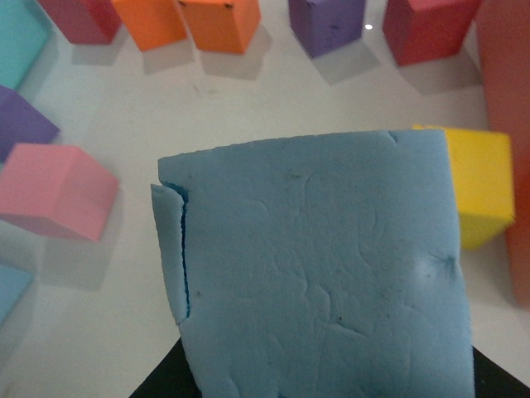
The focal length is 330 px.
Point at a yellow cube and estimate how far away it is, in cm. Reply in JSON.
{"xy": [476, 186], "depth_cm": 19.9}
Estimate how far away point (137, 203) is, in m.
0.310
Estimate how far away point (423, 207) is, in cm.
6.2
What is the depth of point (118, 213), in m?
0.309
